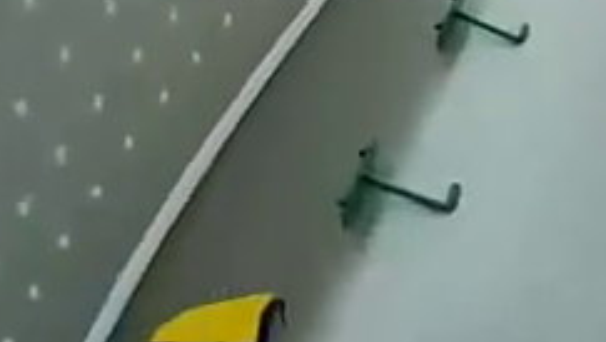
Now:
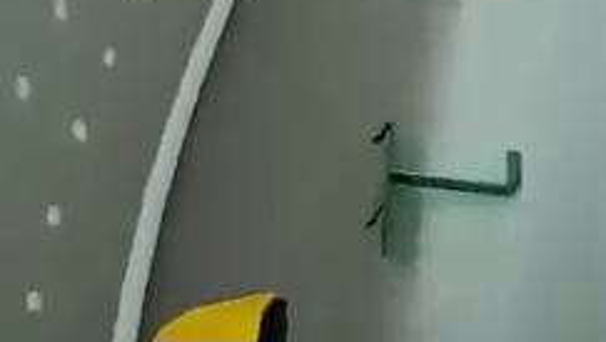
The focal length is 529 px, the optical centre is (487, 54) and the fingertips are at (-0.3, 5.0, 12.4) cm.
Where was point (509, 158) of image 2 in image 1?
[452, 188]
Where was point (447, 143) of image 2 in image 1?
[413, 169]
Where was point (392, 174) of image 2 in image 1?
[364, 176]
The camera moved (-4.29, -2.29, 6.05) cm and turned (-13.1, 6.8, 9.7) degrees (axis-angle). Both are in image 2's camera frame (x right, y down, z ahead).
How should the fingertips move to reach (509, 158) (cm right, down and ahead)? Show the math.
Match in image 1: (452, 188)
Lens distortion: small
With the camera's turn undone = (452, 188) rotated by (13.1, -6.8, -9.7) degrees = (403, 75)
Parallax in x = 403 − 509 = -106 px
Pixels from centre = 403 − 487 = -84 px
Depth = (focal length × move right − pixels from centre × move ahead) ÷ parallax = (529 × (-4.29) − (-84) × 6.05) ÷ (-106) = (-2269.41 − (-508.2)) ÷ (-106) = -1761.21 ÷ (-106) = 16.6 cm
Right of the camera = (x − centre x) × depth ÷ focal length = (509 − 487) × 16.6 ÷ 529 = 0.7 cm
Down from the camera = (y − centre y) × depth ÷ focal length = (158 − 54) × 16.6 ÷ 529 = 3.3 cm
From the fingertips = (right, down, depth) − fingertips = (0.7, 3.3, 16.6) − (-0.3, 5.0, 12.4) = (1.0, -1.7, 4.2) cm
Between the fingers? no
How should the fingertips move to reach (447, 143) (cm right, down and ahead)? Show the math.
Match in image 1: (413, 169)
Lens distortion: small
With the camera's turn undone = (413, 169) rotated by (13.1, -6.8, -9.7) degrees = (361, 64)
Parallax in x = 361 − 447 = -86 px
Pixels from centre = 361 − 487 = -126 px
Depth = (focal length × move right − pixels from centre × move ahead) ÷ parallax = (529 × (-4.29) − (-126) × 6.05) ÷ (-86) = (-2269.41 − (-762.3)) ÷ (-86) = -1507.11 ÷ (-86) = 17.5 cm
Right of the camera = (x − centre x) × depth ÷ focal length = (447 − 487) × 17.5 ÷ 529 = -1.3 cm
Down from the camera = (y − centre y) × depth ÷ focal length = (143 − 54) × 17.5 ÷ 529 = 2.9 cm
From the fingertips = (right, down, depth) − fingertips = (-1.3, 2.9, 17.5) − (-0.3, 5.0, 12.4) = (-1.0, -2.1, 5.1) cm
Between the fingers? no
